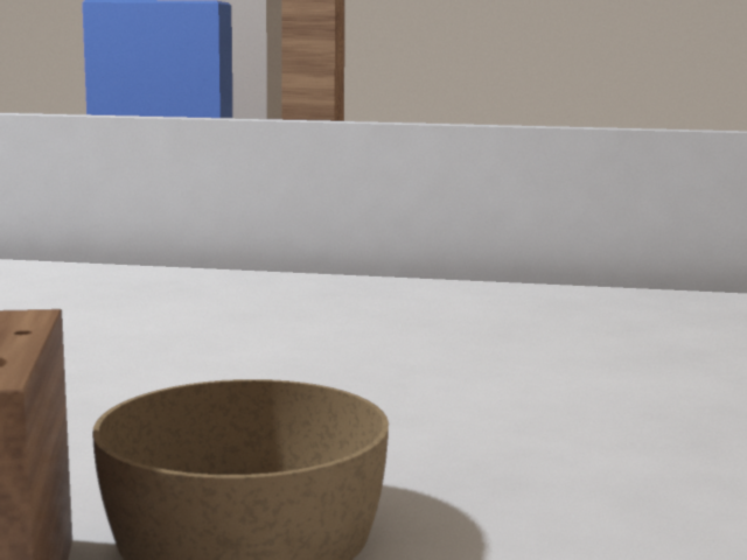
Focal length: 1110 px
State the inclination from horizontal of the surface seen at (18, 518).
Approximately 90 degrees
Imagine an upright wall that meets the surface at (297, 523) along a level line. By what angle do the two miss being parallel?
Approximately 8 degrees
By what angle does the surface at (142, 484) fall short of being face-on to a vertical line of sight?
Approximately 88 degrees
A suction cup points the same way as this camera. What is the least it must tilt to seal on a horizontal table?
Approximately 78 degrees
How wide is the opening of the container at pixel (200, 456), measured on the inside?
Approximately 90 mm
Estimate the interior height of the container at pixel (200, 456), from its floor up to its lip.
Approximately 34 mm
